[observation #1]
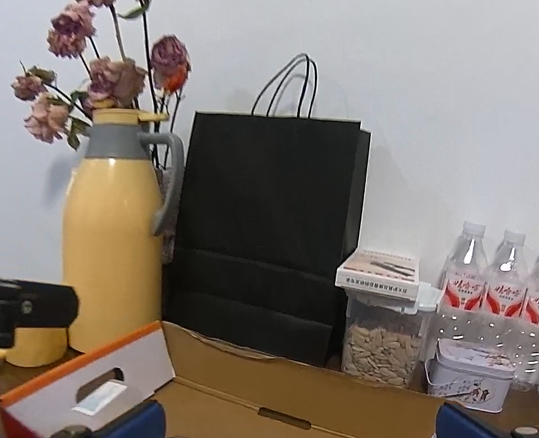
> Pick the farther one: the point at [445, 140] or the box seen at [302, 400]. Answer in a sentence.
When the point at [445, 140] and the box seen at [302, 400] are compared by camera distance, the farther is the point at [445, 140].
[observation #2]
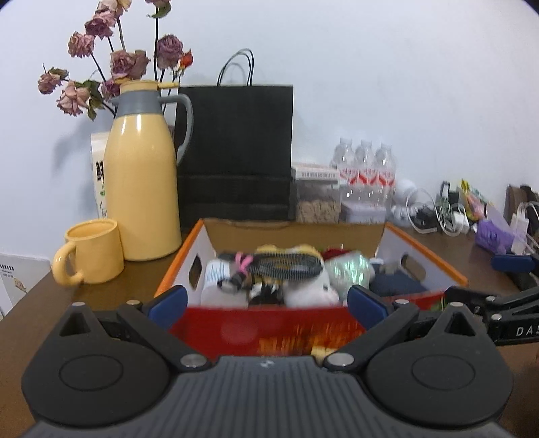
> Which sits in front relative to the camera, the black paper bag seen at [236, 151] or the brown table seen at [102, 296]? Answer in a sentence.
Looking at the black paper bag seen at [236, 151] and the brown table seen at [102, 296], the camera sits closer to the brown table.
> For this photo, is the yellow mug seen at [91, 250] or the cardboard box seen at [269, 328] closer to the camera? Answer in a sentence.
The yellow mug seen at [91, 250] and the cardboard box seen at [269, 328] differ in depth, and the closer of them is the cardboard box.
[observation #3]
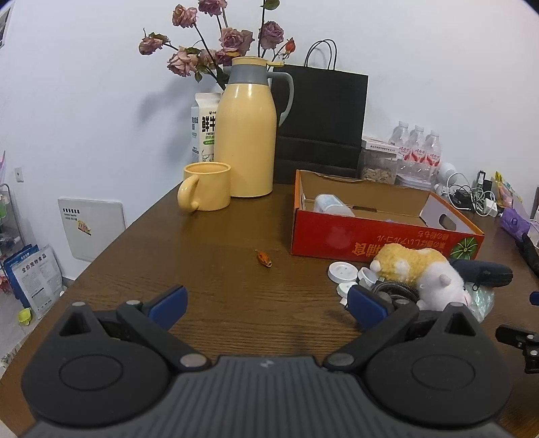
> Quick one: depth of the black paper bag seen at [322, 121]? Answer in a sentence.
Measured from the camera, the black paper bag seen at [322, 121] is 0.610 m away.
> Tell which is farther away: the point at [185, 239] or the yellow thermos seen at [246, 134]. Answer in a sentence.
Measured from the camera, the farther of the point at [185, 239] and the yellow thermos seen at [246, 134] is the yellow thermos seen at [246, 134].
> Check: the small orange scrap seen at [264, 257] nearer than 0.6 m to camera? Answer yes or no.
Yes.
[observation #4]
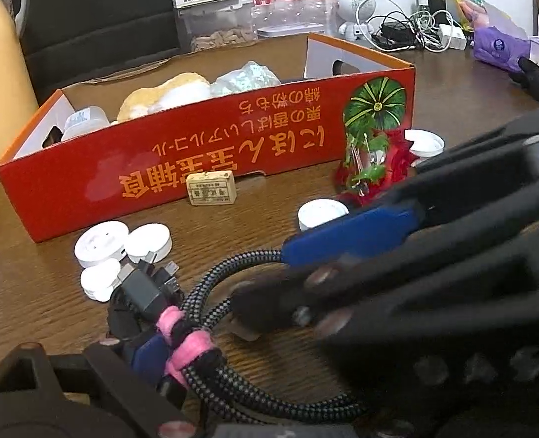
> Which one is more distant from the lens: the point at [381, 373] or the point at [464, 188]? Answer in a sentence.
Of the two, the point at [381, 373] and the point at [464, 188], the farther is the point at [464, 188].
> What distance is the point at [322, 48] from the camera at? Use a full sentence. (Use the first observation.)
The distance from the camera to the point at [322, 48] comes out to 0.629 m.
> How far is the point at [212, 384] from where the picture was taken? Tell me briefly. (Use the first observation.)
The point at [212, 384] is at a depth of 0.432 m.
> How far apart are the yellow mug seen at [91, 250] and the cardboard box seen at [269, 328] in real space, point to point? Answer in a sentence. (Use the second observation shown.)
Measured in 3D, the distance from the yellow mug seen at [91, 250] to the cardboard box seen at [269, 328] is 0.283 m.
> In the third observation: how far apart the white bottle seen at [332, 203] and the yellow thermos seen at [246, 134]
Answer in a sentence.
Taking depth into account, the white bottle seen at [332, 203] and the yellow thermos seen at [246, 134] are 0.242 m apart.
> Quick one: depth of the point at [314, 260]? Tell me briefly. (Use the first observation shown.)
The point at [314, 260] sits 0.529 m from the camera.
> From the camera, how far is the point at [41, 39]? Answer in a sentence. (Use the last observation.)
The image puts the point at [41, 39] at a depth of 0.452 m.
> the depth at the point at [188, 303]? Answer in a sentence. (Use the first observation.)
The camera is separated from the point at [188, 303] by 0.610 m.
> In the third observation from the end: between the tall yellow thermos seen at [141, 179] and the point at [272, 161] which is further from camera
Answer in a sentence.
Looking at the tall yellow thermos seen at [141, 179] and the point at [272, 161], the one further back is the point at [272, 161].
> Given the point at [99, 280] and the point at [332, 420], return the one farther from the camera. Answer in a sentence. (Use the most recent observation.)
Out of the point at [99, 280] and the point at [332, 420], the one further from the camera is the point at [99, 280].
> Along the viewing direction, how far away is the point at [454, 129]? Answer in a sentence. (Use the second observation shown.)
Looking through the camera, the point at [454, 129] is about 0.650 m away.
